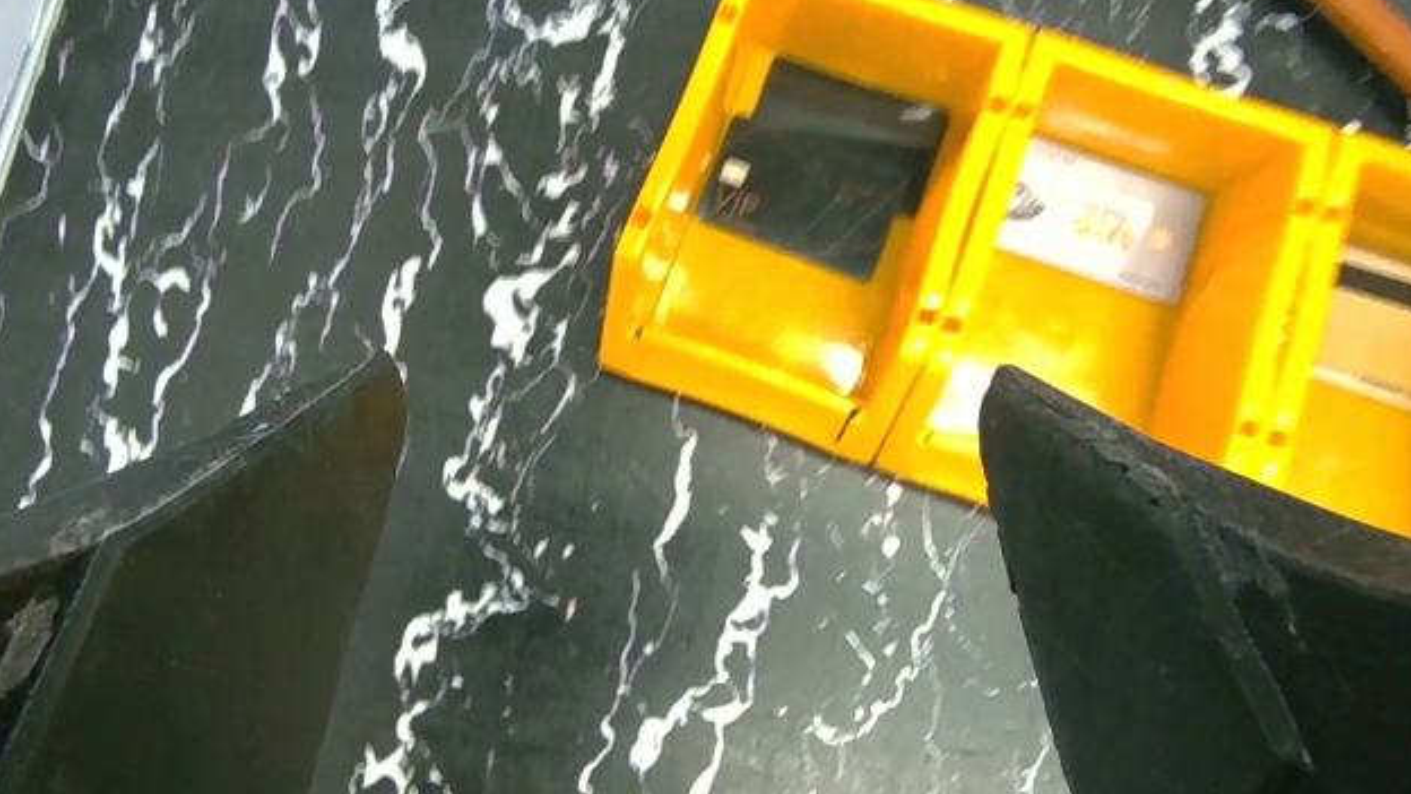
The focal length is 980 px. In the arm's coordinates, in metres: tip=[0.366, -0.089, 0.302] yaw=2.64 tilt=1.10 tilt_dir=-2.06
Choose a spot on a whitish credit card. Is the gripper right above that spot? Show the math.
Whitish credit card: pixel (1106, 220)
Where the gripper would land: (705, 446)
Error right in the picture: about 0.179 m
Error up in the picture: about 0.099 m
Picture right, in the arm's axes = (cos(yaw), sin(yaw)) = (cos(2.64), sin(2.64)) = (-0.877, 0.481)
Picture up, in the arm's axes = (-sin(yaw), cos(yaw)) = (-0.481, -0.877)
Move = error right * picture right + error up * picture up = 0.179 * (-0.877, 0.481) + 0.099 * (-0.481, -0.877) = (-0.205, -0.001) m
New position = tip + move = (0.366, -0.089) + (-0.205, -0.001) = (0.161, -0.090) m
Length of the move = sqrt((-0.205)^2 + (-0.001)^2) = 0.205 m
Lined up (within 0.02 m)? 0.205 >= 0.02, so no
